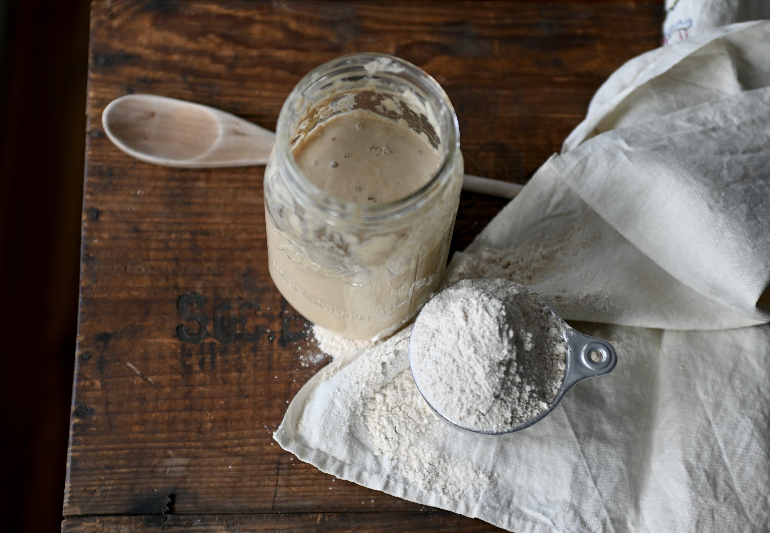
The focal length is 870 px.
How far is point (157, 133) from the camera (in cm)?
56.2
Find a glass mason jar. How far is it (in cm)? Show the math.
Location: (359, 236)
Endpoints: (347, 336), (377, 54)
Size in pixels = √((377 - 347)² + (336 - 54)²) = 284 px
True size ≈ 14.3 cm
Depth = focal length · true size / size in pixels = 870 · 14.3 / 284 = 43.8 cm
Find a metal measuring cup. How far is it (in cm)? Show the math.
Location: (575, 370)
Endpoints: (429, 406), (614, 350)
Size in pixels = √((614 - 429)² + (406 - 350)²) = 193 px
True size ≈ 9.7 cm
Depth = focal length · true size / size in pixels = 870 · 9.7 / 193 = 43.7 cm
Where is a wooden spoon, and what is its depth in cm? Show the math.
Location: (209, 138)
Endpoints: (102, 119), (517, 190)
Size in pixels = √((517 - 102)² + (190 - 119)²) = 421 px
True size ≈ 26.9 cm
Depth = focal length · true size / size in pixels = 870 · 26.9 / 421 = 55.6 cm
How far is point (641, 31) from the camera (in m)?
0.597
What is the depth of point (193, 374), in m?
0.524
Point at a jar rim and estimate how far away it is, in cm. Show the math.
Location: (351, 206)
Endpoints: (275, 148), (459, 143)
Size in pixels = √((459 - 275)² + (148 - 143)²) = 184 px
True size ≈ 8.4 cm
Depth = focal length · true size / size in pixels = 870 · 8.4 / 184 = 39.7 cm
